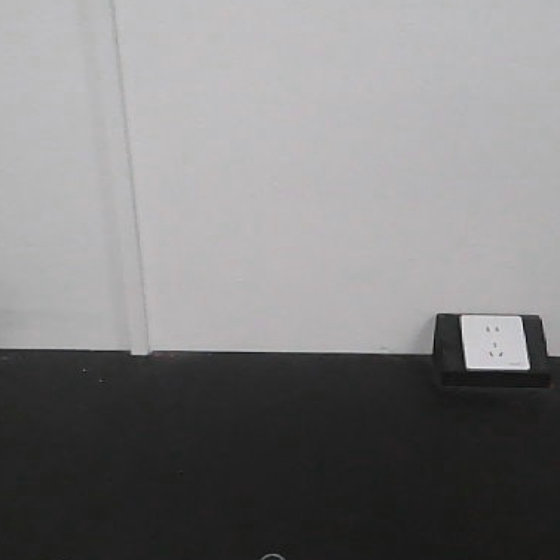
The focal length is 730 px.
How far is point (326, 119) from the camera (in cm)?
94.3
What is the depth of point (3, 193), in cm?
100.9
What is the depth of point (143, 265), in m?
1.028
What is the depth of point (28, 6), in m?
0.901
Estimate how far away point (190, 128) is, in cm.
95.3
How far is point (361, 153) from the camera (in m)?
0.961
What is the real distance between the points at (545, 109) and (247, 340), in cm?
51.8
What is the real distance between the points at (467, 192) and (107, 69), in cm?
49.0
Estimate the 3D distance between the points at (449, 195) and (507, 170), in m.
0.081
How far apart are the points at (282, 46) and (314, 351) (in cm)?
42.5
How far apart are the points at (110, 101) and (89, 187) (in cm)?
12.2
